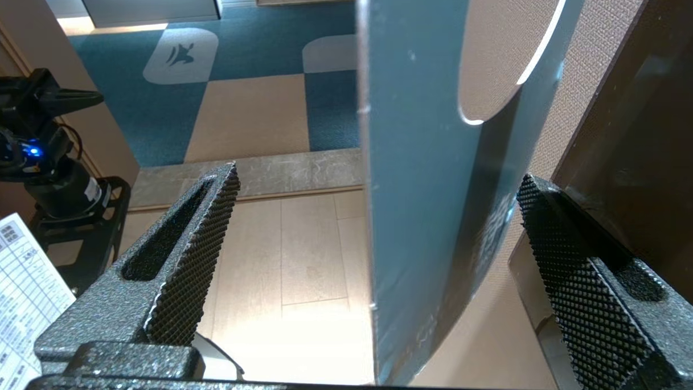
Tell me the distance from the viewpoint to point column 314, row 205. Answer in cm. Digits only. 137.6
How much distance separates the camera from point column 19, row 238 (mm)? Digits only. 381
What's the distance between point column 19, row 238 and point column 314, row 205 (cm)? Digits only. 101.9
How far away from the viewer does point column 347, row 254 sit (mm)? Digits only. 1217
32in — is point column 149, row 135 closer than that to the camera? No.
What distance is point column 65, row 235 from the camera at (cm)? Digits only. 60.1
